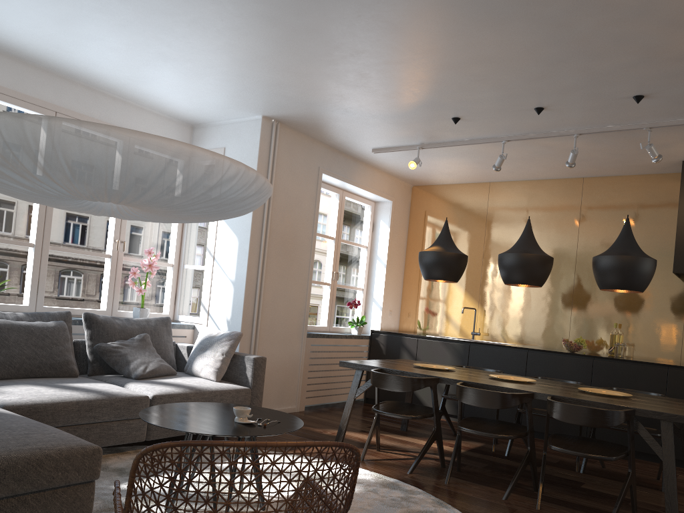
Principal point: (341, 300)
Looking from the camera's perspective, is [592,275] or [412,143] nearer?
[412,143]

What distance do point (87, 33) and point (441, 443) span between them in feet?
12.4

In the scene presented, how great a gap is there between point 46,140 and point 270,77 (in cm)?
276

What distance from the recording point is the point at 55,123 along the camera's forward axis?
197cm

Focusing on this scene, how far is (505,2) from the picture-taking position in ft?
10.2

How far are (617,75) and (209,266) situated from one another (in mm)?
3740

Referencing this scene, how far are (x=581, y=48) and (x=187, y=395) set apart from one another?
340 cm

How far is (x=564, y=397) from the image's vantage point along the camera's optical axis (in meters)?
3.77

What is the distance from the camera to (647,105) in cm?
431

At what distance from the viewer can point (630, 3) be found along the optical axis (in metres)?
3.01

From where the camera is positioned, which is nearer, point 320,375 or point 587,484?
point 587,484

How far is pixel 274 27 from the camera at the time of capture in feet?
12.0

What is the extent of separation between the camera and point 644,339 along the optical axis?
19.7ft

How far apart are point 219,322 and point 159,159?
352 centimetres

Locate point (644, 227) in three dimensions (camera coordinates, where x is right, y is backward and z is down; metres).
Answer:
(3.12, -6.08, -0.76)

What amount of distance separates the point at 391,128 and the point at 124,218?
10.2 ft

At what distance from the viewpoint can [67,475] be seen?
244 cm

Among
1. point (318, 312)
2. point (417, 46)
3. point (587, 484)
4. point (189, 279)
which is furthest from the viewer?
point (318, 312)

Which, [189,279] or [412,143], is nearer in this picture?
[412,143]

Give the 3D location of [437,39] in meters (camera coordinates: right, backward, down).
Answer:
(0.58, -3.60, -1.59)

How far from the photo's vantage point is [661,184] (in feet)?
19.7

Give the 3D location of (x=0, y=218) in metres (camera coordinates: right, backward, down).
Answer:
(-27.54, -47.62, -6.62)

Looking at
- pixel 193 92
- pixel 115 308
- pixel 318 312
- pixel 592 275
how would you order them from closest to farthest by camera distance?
pixel 193 92, pixel 115 308, pixel 592 275, pixel 318 312
